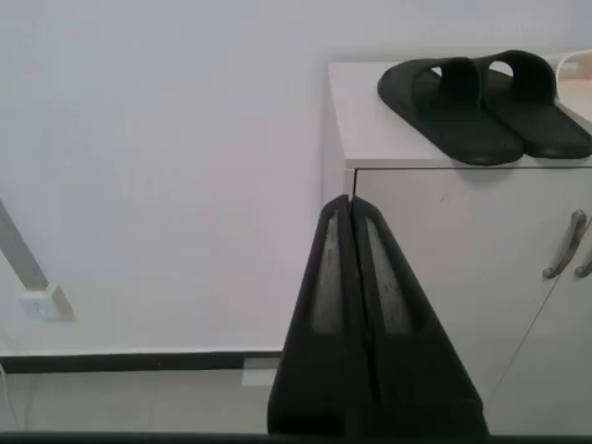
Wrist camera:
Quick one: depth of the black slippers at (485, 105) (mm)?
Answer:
Approx. 393 millimeters
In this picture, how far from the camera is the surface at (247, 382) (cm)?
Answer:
Approx. 96.0 centimeters
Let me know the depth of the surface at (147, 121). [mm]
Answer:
Approx. 612 millimeters
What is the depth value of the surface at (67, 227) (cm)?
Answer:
Approx. 72.7 centimeters
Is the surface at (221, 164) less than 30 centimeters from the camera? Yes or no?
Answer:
No
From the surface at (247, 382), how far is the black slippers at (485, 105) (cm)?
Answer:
Approx. 81.9 centimeters
